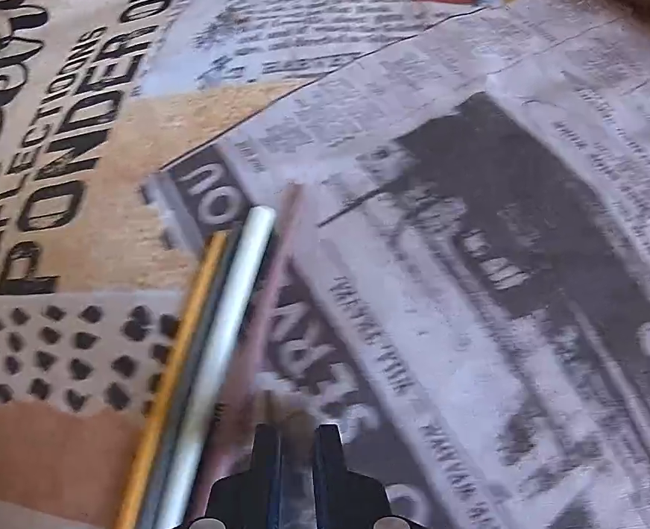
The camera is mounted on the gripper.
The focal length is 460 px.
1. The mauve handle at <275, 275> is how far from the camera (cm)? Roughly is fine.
15
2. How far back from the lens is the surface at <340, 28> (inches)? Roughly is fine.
9
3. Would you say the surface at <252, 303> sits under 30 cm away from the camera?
yes
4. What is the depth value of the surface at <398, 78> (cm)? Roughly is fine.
20
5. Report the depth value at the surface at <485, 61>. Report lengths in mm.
199
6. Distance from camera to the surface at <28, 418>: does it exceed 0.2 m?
no
